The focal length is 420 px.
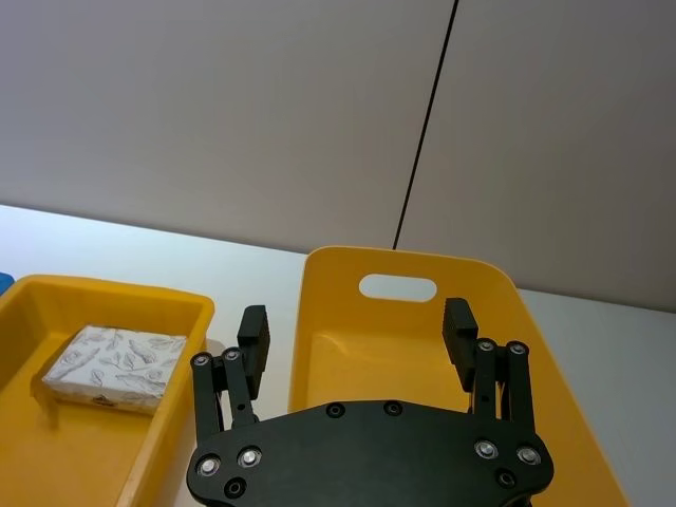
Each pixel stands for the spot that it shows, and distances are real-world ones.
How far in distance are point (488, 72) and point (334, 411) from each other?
0.356 meters

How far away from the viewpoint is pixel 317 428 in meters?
0.118

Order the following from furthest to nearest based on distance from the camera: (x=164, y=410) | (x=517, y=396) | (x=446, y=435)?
(x=164, y=410), (x=517, y=396), (x=446, y=435)

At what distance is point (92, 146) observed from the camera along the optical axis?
48.2cm

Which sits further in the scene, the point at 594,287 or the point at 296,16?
the point at 594,287

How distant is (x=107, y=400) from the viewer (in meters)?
0.330

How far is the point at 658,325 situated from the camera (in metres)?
0.522

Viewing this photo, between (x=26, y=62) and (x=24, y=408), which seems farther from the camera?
(x=26, y=62)

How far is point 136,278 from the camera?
0.480m

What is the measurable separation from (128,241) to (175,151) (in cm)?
14.0

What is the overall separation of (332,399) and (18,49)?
467 mm

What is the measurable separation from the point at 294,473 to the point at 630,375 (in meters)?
0.490

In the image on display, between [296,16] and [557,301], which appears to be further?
[557,301]

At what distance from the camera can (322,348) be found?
1.437 feet

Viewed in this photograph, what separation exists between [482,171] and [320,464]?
0.396 metres

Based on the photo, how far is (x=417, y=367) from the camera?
17.15 inches

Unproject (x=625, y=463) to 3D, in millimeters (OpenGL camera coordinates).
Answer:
(259, -191, -372)

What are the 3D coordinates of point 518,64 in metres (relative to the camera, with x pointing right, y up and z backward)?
(0.160, 0.168, -0.368)

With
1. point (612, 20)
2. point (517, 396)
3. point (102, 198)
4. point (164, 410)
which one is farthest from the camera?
point (102, 198)

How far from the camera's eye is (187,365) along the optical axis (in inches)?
12.59

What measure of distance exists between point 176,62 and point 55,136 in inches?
7.59

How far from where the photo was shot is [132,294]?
1.203ft

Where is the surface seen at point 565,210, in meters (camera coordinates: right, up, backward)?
(0.252, 0.047, -0.459)
